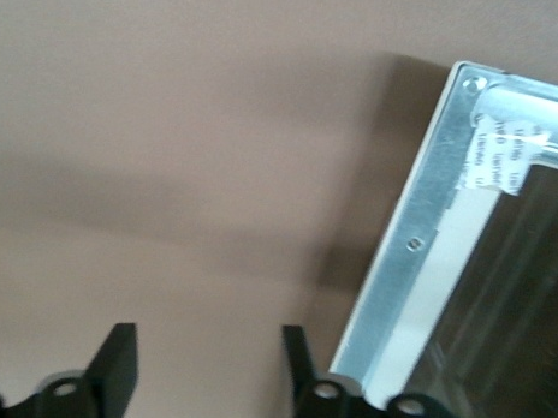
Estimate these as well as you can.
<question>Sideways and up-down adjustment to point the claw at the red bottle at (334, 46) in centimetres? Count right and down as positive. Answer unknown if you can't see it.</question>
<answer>unknown</answer>
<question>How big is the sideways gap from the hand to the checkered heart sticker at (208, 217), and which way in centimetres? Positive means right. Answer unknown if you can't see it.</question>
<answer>unknown</answer>
<question>how far the white sticker from gripper fingers
Use centimetres. Answer unknown if you can't see it.</question>
<answer>14.9</answer>
